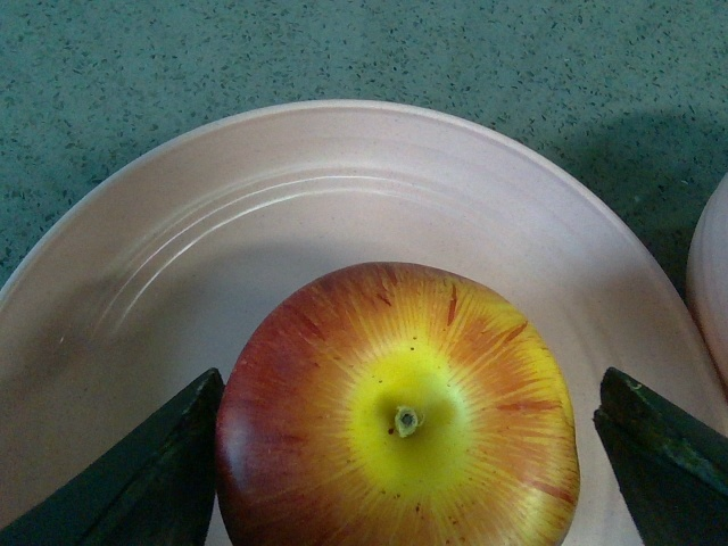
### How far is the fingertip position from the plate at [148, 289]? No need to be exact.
3 inches

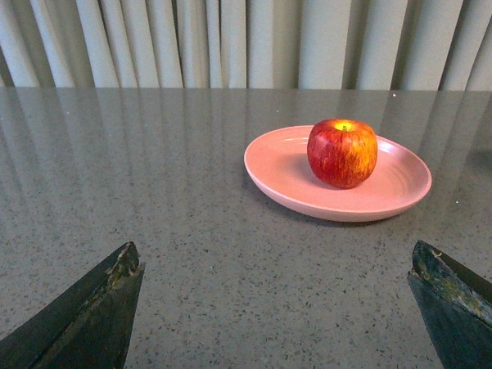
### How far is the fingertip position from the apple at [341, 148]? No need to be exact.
9 inches

